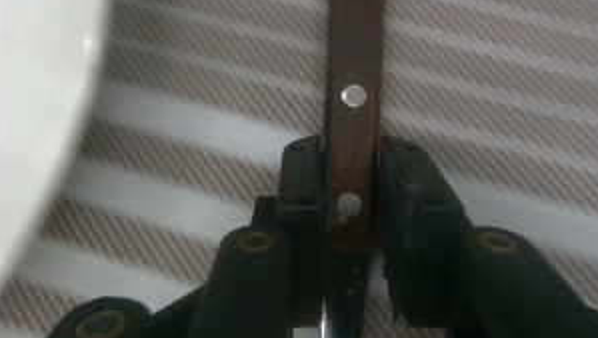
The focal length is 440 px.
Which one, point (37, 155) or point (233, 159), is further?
point (233, 159)

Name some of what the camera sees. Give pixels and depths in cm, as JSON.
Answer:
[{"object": "fork", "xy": [355, 63], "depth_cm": 9.2}]

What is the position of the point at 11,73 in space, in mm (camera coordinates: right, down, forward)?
(-62, -21, 94)

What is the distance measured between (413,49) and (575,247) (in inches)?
2.56

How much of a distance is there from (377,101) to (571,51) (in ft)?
0.212

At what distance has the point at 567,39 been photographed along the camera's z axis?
0.380 feet

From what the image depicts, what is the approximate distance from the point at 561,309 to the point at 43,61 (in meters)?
0.101

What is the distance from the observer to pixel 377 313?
9.3 centimetres

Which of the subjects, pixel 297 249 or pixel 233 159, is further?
pixel 233 159

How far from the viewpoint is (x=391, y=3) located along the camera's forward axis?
0.121m

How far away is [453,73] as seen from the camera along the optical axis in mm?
116

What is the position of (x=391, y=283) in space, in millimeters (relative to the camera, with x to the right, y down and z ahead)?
(17, 21, 81)

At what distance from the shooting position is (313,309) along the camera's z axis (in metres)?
0.075

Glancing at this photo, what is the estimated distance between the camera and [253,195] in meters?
0.114

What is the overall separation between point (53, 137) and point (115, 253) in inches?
1.61

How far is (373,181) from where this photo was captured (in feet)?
0.298

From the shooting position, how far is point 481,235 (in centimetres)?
7.1
